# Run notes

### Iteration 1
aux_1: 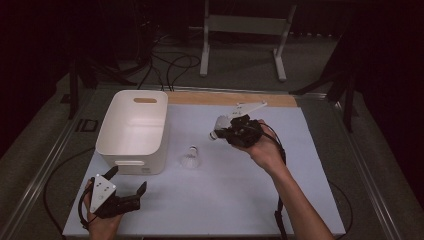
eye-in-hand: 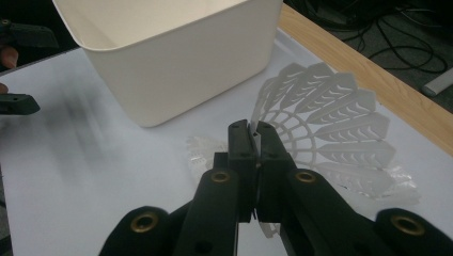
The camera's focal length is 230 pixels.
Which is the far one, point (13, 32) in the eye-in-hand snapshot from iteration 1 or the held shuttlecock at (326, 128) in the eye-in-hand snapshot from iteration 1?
point (13, 32) in the eye-in-hand snapshot from iteration 1
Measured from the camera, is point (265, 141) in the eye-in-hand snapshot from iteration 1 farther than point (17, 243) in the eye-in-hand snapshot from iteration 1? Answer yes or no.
no

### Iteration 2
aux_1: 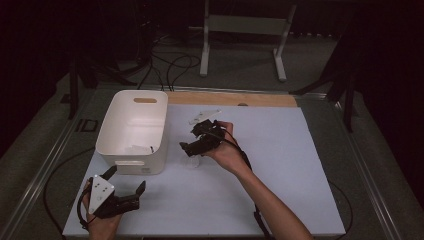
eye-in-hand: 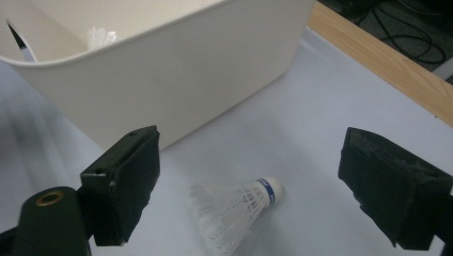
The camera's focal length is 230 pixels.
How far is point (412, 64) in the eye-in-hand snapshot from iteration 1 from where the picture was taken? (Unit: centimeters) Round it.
approx. 131cm
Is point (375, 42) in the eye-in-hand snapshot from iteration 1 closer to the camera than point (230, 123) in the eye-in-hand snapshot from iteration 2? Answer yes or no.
no
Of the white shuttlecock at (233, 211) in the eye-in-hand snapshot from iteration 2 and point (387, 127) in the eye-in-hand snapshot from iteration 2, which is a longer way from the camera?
point (387, 127) in the eye-in-hand snapshot from iteration 2
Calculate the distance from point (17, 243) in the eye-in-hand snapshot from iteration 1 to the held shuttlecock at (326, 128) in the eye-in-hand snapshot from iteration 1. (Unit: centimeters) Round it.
approx. 34cm
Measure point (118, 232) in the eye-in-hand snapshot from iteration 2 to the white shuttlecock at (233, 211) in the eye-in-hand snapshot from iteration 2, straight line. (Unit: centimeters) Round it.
approx. 11cm
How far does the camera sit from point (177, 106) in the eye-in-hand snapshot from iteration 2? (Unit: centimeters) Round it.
approx. 19cm
